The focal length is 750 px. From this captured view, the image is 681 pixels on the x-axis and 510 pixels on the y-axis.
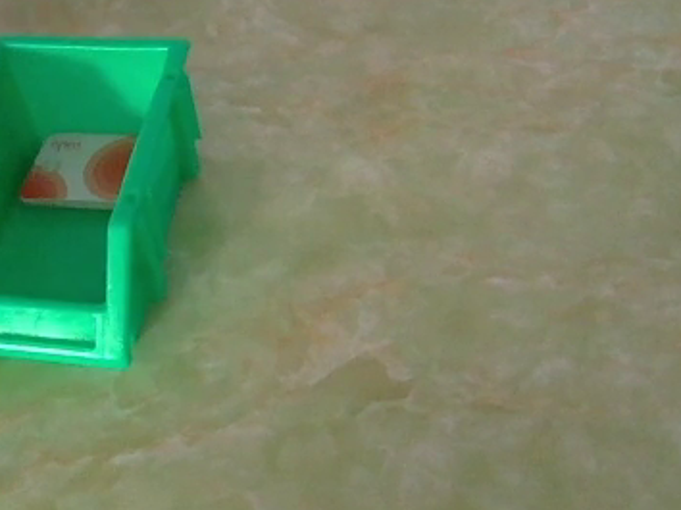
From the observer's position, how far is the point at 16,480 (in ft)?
1.106

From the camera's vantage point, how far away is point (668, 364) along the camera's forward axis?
368 millimetres

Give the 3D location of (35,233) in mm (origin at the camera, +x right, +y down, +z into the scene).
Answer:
(-175, -12, 421)

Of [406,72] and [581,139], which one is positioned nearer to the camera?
[581,139]

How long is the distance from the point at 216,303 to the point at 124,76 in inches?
5.69

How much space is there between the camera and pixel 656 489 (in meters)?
0.331

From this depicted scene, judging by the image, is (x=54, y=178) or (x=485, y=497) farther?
(x=54, y=178)

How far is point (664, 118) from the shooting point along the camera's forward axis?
477 mm

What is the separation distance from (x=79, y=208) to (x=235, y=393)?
155mm

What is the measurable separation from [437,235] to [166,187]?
0.151 metres

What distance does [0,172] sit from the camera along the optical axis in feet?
1.377

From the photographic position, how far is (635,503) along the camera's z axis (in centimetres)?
32.8

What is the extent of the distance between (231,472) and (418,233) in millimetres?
165

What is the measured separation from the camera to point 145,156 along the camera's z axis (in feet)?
1.177

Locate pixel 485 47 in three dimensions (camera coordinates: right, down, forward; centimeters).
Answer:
(10.2, -14.8, 52.7)

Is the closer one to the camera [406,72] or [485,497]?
[485,497]

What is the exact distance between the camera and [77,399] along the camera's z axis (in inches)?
14.26

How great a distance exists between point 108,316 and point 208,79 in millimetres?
235

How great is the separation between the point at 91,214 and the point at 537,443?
0.887 feet

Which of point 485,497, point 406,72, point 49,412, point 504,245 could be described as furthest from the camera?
point 406,72

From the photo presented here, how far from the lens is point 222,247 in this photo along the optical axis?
42.0 cm

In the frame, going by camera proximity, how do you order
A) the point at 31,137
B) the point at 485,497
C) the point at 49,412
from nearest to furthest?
the point at 485,497, the point at 49,412, the point at 31,137

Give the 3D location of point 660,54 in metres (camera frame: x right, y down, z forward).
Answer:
(0.220, -0.138, 0.517)
